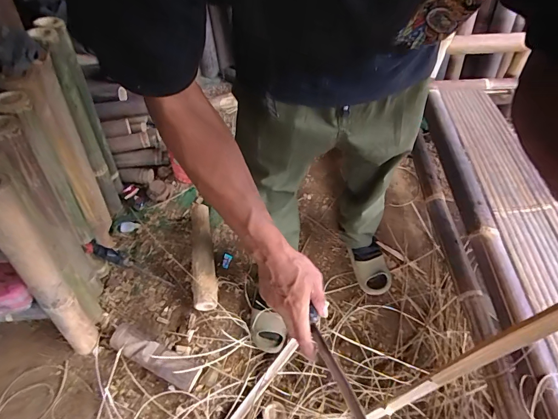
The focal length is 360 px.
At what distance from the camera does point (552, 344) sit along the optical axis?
2.520 ft

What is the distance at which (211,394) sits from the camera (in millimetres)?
1006

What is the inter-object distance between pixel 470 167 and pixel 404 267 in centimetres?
38.2

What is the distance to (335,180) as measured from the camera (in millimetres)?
1429

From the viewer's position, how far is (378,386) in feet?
3.297

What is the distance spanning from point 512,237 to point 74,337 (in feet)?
3.862

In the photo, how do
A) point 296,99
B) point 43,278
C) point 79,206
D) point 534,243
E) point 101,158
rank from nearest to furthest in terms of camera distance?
point 296,99 < point 43,278 < point 534,243 < point 79,206 < point 101,158

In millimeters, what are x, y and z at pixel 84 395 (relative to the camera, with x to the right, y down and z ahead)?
(-540, 515, 1009)

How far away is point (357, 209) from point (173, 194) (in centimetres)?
74.6

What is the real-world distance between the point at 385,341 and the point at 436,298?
0.225m

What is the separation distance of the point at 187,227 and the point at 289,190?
0.620 m

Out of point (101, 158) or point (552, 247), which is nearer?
point (552, 247)

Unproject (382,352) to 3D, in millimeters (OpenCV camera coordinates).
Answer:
(303, 421, 1070)

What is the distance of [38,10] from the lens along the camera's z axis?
1.606m

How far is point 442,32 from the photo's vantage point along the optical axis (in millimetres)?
363

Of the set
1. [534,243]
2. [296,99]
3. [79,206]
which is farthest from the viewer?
[79,206]

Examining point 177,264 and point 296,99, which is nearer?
point 296,99

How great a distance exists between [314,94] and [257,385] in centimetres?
78.4

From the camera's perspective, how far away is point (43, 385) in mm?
1009

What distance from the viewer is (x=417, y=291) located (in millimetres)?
1175

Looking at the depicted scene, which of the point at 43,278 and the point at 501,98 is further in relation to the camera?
the point at 501,98

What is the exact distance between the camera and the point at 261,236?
46.6 cm

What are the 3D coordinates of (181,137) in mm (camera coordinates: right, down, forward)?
(-111, -82, 414)
